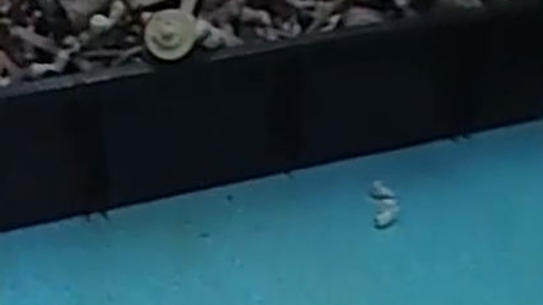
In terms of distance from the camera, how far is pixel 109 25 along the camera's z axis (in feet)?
1.772

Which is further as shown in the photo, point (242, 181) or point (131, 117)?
point (242, 181)

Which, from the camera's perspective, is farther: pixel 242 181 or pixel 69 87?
pixel 242 181

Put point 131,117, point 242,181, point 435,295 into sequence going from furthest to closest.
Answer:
point 242,181 → point 131,117 → point 435,295

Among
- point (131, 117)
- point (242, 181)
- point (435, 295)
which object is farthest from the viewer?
point (242, 181)

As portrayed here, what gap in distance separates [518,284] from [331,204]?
0.409 ft

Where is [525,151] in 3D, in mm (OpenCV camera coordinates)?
(165, 0, 589)

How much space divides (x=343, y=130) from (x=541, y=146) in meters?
0.134

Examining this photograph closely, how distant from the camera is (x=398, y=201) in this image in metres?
0.516

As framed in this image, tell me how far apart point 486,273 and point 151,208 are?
197mm

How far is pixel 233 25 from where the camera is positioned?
0.551 metres

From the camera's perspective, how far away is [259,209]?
531 mm

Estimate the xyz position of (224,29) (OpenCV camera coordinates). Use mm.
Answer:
(-29, -74, 534)

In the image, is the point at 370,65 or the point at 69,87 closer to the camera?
the point at 69,87

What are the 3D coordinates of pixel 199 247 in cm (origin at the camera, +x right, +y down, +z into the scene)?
(-4.2, 5.4, 50.1)

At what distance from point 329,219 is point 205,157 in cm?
8.6

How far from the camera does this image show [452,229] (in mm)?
496

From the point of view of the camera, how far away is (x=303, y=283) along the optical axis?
18.05 inches

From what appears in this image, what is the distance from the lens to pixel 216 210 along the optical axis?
53.2 centimetres

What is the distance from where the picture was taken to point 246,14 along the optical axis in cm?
55.8

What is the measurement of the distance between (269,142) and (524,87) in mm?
181

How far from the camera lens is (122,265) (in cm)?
49.1

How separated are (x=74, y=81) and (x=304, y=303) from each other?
172 mm
